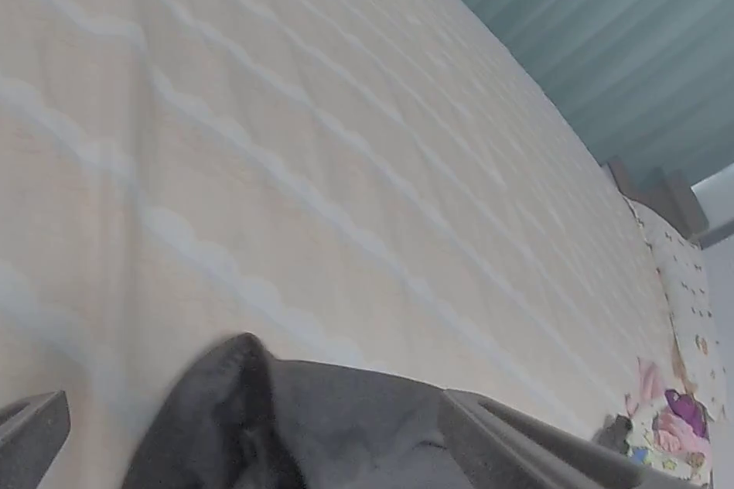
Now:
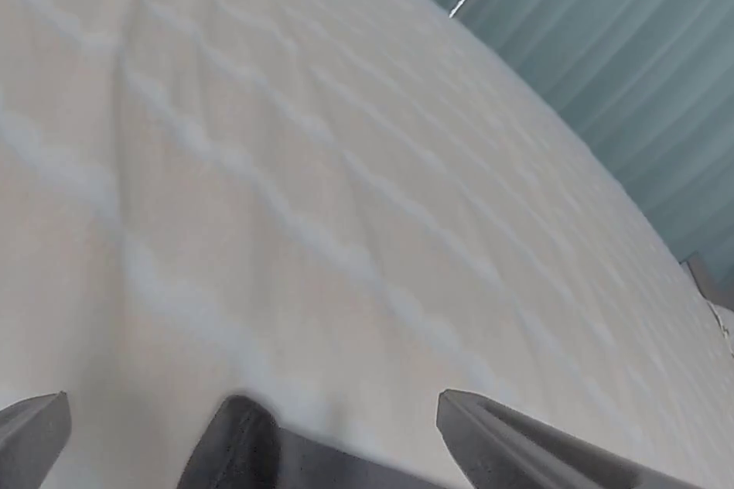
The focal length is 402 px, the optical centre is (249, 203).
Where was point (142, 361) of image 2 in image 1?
[177, 128]
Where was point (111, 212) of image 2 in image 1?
[145, 52]
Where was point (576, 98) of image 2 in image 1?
[503, 10]
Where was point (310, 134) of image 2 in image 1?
[262, 15]
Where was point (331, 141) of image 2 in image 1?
[277, 21]
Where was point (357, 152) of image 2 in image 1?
[296, 29]
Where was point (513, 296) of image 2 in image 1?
[415, 132]
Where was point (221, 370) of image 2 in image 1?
[222, 136]
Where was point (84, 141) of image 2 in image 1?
[119, 13]
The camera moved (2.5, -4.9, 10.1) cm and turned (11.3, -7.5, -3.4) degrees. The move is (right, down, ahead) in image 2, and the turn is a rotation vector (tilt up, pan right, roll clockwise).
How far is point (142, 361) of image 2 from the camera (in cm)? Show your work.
In image 1: (177, 128)
Lens distortion: too large to triangulate
Depth by eye ≈ 12.1 cm
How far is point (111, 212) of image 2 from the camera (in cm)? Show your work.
In image 1: (145, 52)
Lens distortion: too large to triangulate
Depth by eye ≈ 14.7 cm
